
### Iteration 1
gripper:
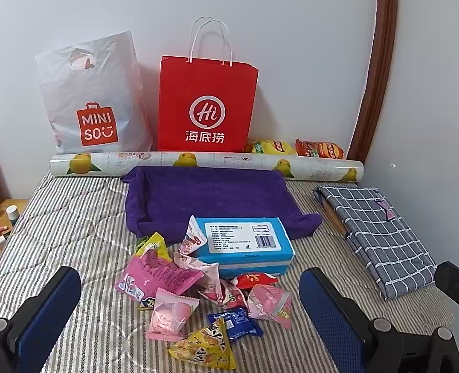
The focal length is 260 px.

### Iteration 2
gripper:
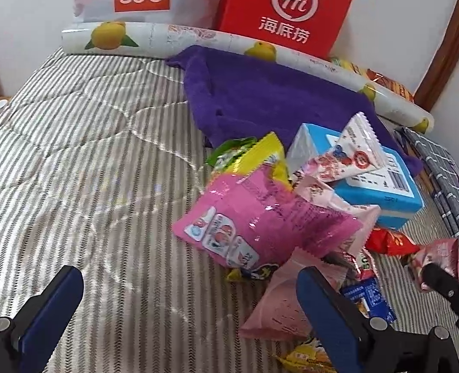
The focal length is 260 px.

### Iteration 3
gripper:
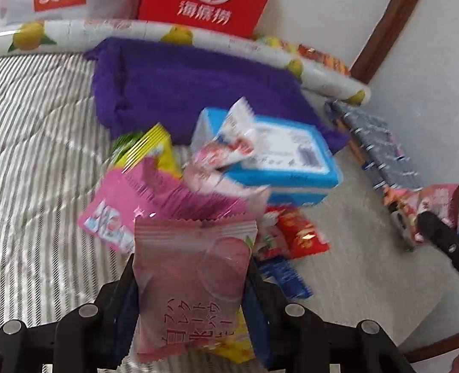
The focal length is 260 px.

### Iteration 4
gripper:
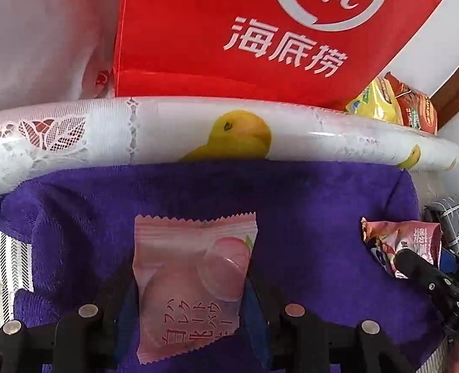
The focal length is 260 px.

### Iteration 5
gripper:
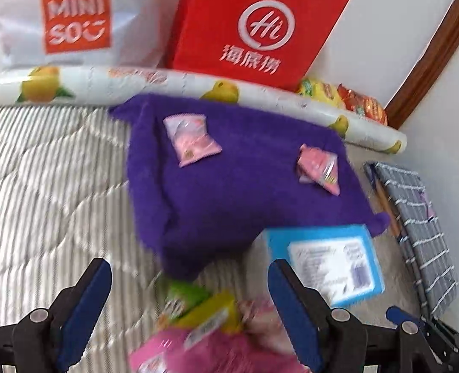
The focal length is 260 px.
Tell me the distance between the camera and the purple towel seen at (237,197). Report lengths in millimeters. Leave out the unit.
318
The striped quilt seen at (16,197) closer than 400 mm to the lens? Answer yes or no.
Yes
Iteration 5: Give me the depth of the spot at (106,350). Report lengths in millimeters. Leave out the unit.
171
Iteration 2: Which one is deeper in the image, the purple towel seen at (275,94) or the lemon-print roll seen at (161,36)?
purple towel
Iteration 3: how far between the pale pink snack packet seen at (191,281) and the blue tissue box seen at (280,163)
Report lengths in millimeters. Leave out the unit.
182
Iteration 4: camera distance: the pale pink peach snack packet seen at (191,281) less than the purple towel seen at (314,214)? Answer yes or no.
Yes
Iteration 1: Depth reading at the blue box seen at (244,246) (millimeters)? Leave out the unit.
389
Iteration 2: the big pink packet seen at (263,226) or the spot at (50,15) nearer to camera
big pink packet seen at (263,226)
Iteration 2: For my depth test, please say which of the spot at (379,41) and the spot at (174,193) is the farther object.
spot at (379,41)
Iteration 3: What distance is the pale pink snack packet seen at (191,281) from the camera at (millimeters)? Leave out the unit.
97
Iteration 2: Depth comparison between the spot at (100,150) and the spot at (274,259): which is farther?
spot at (100,150)
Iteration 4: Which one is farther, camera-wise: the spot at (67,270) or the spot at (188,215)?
spot at (188,215)
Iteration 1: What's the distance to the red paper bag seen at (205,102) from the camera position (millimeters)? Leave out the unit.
589
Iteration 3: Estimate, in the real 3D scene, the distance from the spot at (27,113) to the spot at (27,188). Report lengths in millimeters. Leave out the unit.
119
